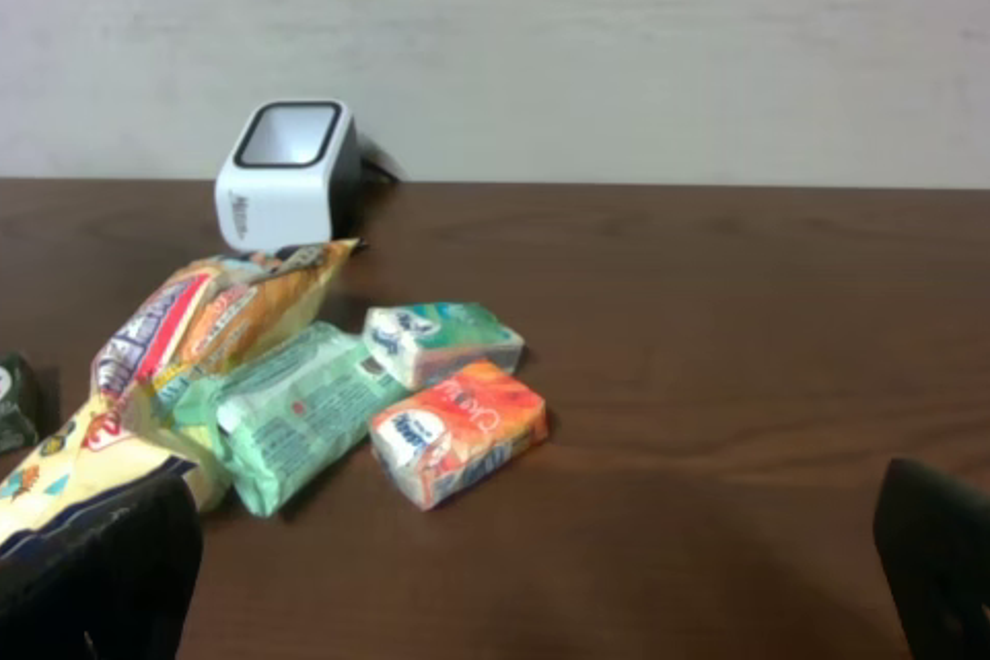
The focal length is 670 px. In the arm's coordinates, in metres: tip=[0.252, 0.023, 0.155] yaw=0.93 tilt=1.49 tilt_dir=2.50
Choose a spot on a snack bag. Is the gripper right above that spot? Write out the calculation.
Snack bag: at (233, 303)
Spot straight below the gripper: below the picture
Error right in the picture ≈ -0.147 m
Error up in the picture ≈ 0.217 m
Picture right, in the arm's axes = (cos(yaw), sin(yaw)) = (cos(0.93), sin(0.93)) = (0.598, 0.802)
Picture up, in the arm's axes = (-sin(yaw), cos(yaw)) = (-0.802, 0.598)
Move = error right × picture right + error up × picture up = -0.147 × (0.598, 0.802) + 0.217 × (-0.802, 0.598) = (-0.262, 0.012) m
Goal = tip + move = (0.252, 0.023) + (-0.262, 0.012) = (-0.010, 0.035) m
Length of the move = √((-0.262)² + 0.012²) = 0.262 m
Lined up (within 0.02 m)? 0.262 ≥ 0.02, so no
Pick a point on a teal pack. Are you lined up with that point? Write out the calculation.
Teal pack: at (285, 412)
Spot straight below the gripper: below the picture
Error right in the picture ≈ -0.114 m
Error up in the picture ≈ 0.171 m
Picture right, in the arm's axes = (cos(yaw), sin(yaw)) = (cos(0.93), sin(0.93)) = (0.598, 0.802)
Picture up, in the arm's axes = (-sin(yaw), cos(yaw)) = (-0.802, 0.598)
Move = error right × picture right + error up × picture up = -0.114 × (0.598, 0.802) + 0.171 × (-0.802, 0.598) = (-0.205, 0.011) m
Goal = tip + move = (0.252, 0.023) + (-0.205, 0.011) = (0.047, 0.034) m
Length of the move = √((-0.205)² + 0.011²) = 0.205 m
Lined up (within 0.02 m)? 0.205 ≥ 0.02, so no
